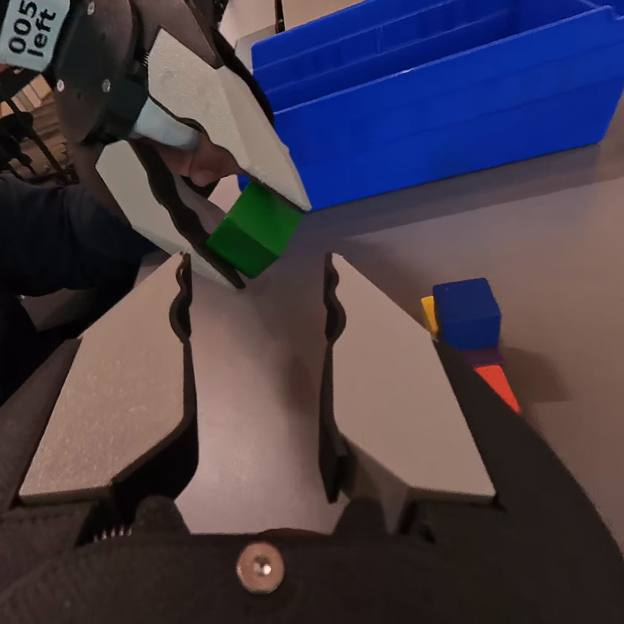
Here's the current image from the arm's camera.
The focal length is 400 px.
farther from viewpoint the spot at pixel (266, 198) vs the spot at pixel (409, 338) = spot at pixel (266, 198)
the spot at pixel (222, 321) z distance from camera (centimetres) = 30.7
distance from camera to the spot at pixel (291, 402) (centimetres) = 24.9
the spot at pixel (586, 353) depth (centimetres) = 23.1
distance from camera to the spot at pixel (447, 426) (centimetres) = 7.8
